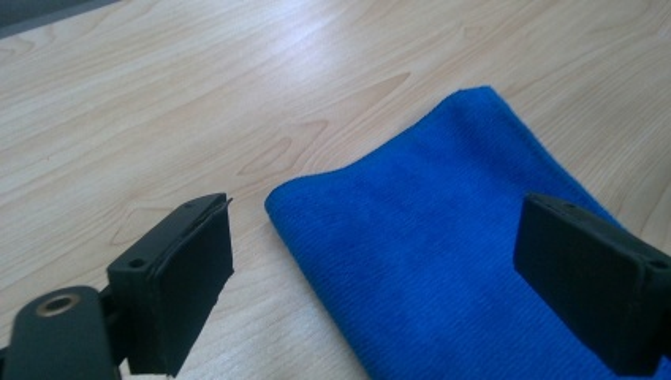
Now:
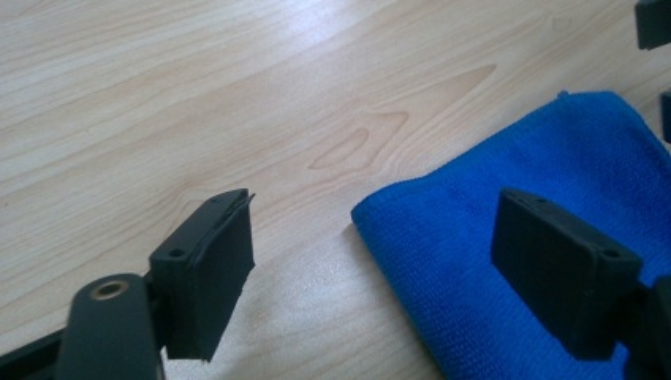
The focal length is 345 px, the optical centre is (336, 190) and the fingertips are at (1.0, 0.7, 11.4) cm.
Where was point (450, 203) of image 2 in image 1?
[354, 192]
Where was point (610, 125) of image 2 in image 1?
[486, 114]
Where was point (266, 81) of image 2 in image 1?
[205, 104]
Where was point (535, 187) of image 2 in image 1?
[434, 174]
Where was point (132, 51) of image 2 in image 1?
[89, 89]
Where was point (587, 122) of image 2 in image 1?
[470, 114]
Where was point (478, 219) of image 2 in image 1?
[381, 204]
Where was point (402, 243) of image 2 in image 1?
[299, 225]
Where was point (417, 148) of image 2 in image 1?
[334, 149]
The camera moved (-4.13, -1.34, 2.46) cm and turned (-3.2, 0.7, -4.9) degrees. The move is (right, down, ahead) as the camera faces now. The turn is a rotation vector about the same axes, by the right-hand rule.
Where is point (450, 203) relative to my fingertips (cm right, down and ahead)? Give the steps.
Same point in image 1: (354, 192)
Lens distortion: small
Corrected for the turn = (354, 192) rotated by (3.2, -0.7, 4.9) degrees = (350, 174)
Shift in x = 350 - 450 = -100 px
Pixels from centre = 350 - 336 = 14 px
Depth = (focal length * move right - pixels from centre * move ahead) / shift = (345 * (-4.13) - 14 * 2.46) / (-100) = (-1424.85 - 34.44) / (-100) = -1459.29 / (-100) = 14.6 cm
Right of the camera = (x - centre x) * depth / focal length = (450 - 336) * 14.6 / 345 = 4.8 cm
Down from the camera = (y - centre y) * depth / focal length = (203 - 190) * 14.6 / 345 = 0.6 cm
From the fingertips = (right, down, depth) - fingertips = (4.8, 0.6, 14.6) - (1.0, 0.7, 11.4) = (3.8, -0.1, 3.2) cm
Would the fingertips close on that exact spot? no
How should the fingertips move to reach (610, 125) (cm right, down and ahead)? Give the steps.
Same point in image 1: (486, 114)
Lens distortion: small
Corrected for the turn = (486, 114) rotated by (3.2, -0.7, 4.9) degrees = (490, 107)
Shift in x = 490 - 610 = -120 px
Pixels from centre = 490 - 336 = 154 px
Depth = (focal length * move right - pixels from centre * move ahead) / shift = (345 * (-4.13) - 154 * 2.46) / (-120) = (-1424.85 - 378.84) / (-120) = -1803.69 / (-120) = 15.0 cm
Right of the camera ~ 12.1 cm
Down from the camera ~ -2.8 cm
From the fingertips = (right, down, depth) - fingertips = (12.1, -2.8, 15.0) - (1.0, 0.7, 11.4) = (11.1, -3.5, 3.6) cm
Would the fingertips close on that exact spot? no
